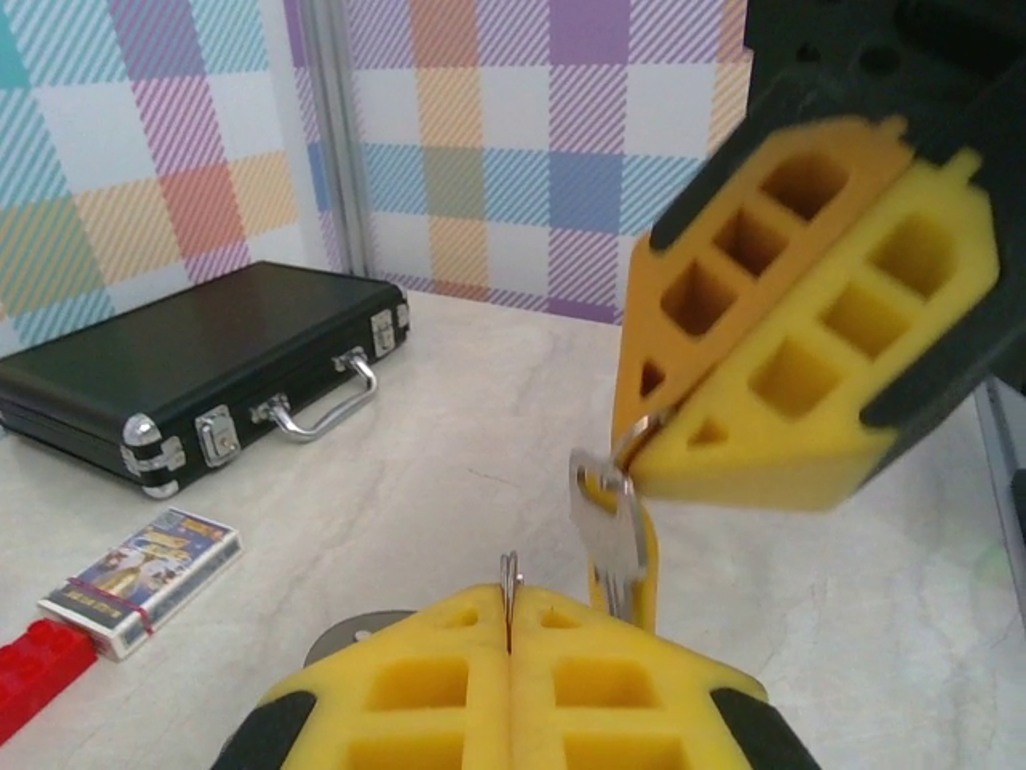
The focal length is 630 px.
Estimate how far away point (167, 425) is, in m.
0.414
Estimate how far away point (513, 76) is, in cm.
69.8
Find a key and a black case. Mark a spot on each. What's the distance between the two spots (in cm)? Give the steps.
Key: pixel (603, 501), depth ≈ 11.1 cm
Black case: pixel (154, 393), depth ≈ 43.2 cm
Difference across the image ≈ 25.9 cm
Depth difference = 43.2 − 11.1 = 32.1 cm
Distance = √(difference across the image² + depth difference²) = √(25.9² + 32.1²) = 41.2 cm
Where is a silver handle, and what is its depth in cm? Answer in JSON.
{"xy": [355, 361], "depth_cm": 55.8}
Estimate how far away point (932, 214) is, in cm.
8.7
